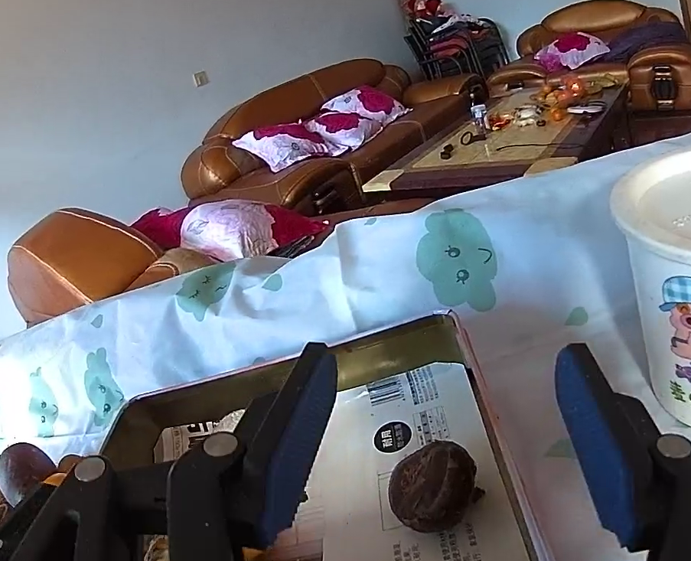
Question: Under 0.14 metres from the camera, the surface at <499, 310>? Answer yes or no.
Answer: No.

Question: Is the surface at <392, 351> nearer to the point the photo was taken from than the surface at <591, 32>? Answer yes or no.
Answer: Yes.

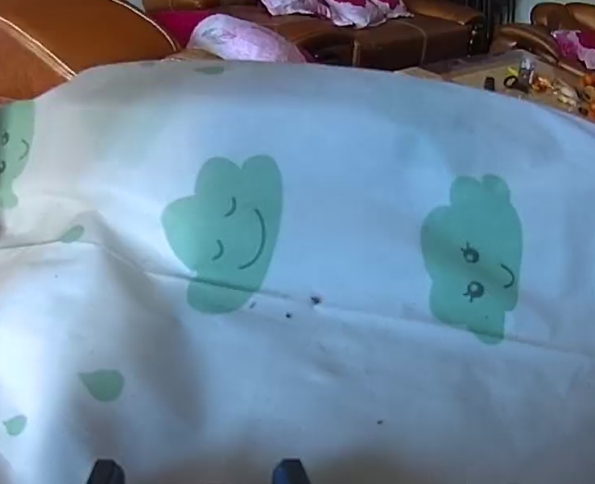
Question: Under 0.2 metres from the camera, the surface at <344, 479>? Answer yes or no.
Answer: Yes.

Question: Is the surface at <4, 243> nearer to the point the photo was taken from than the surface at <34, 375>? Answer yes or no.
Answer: No.

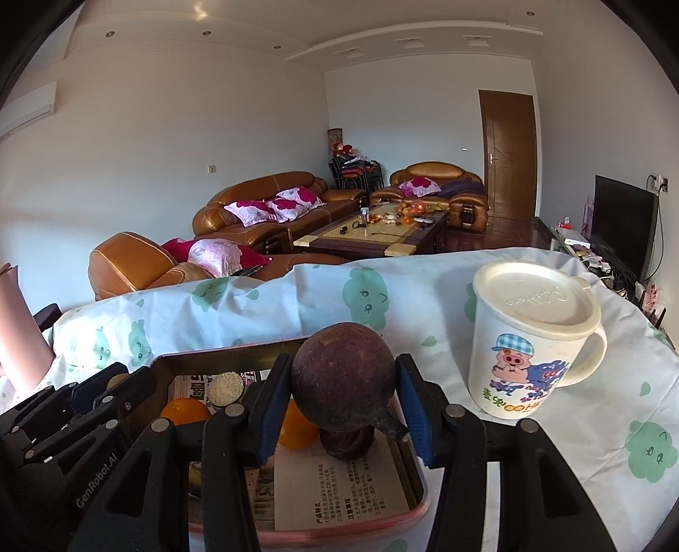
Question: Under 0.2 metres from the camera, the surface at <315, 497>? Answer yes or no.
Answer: Yes.

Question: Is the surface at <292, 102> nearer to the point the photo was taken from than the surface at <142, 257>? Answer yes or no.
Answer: No.

